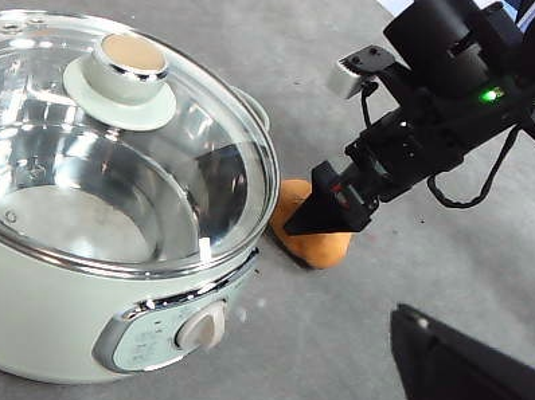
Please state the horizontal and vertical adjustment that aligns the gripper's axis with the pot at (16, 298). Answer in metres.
0.091 metres to the left; 0.090 metres down.
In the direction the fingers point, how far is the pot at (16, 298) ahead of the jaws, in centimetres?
17.4 centimetres.
